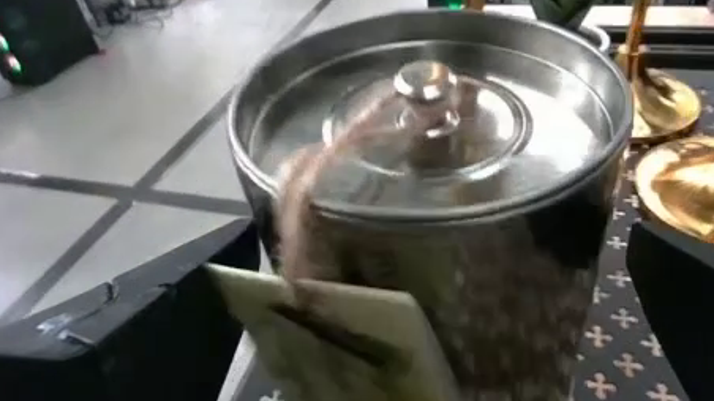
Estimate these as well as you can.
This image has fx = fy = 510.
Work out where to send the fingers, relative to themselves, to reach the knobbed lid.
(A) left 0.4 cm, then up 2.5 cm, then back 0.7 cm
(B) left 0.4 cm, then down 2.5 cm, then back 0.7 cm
A
